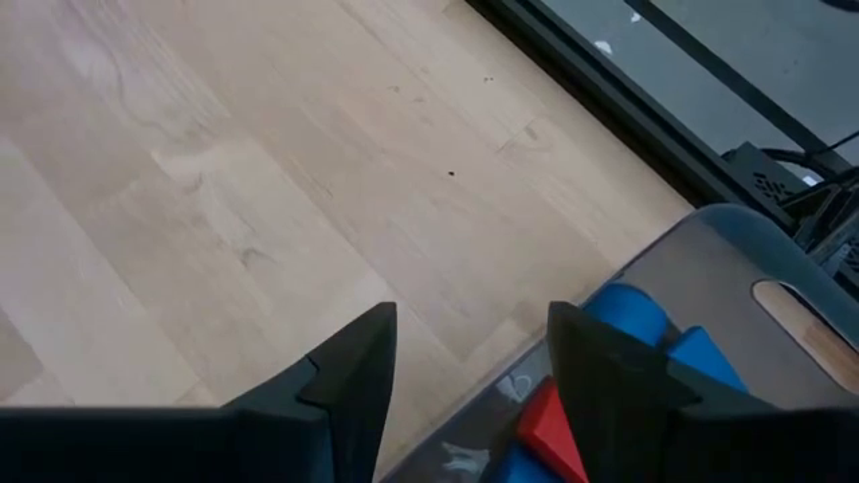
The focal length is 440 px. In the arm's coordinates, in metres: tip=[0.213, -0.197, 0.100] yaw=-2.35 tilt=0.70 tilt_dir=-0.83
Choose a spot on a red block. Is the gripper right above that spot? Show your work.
Red block: pixel (544, 434)
Going straight down, the gripper lands at: (444, 358)
Gap right in the image ≈ 0.036 m
Gap up in the image ≈ -0.032 m
Image right, in the arm's axes = (cos(yaw), sin(yaw)) = (cos(-2.35), sin(-2.35)) = (-0.703, -0.711)
Image up, in the arm's axes = (-sin(yaw), cos(yaw)) = (0.711, -0.703)
Move = gap right · image right + gap up · image up = 0.036 · (-0.703, -0.711) + (-0.032) · (0.711, -0.703) = (-0.048, -0.003) m
Target = tip + move = (0.213, -0.197) + (-0.048, -0.003) = (0.165, -0.200) m
Length of the move = √((-0.048)² + (-0.003)²) = 0.048 m
Lined up (within 0.02 m)? 0.048 ≥ 0.02, so no
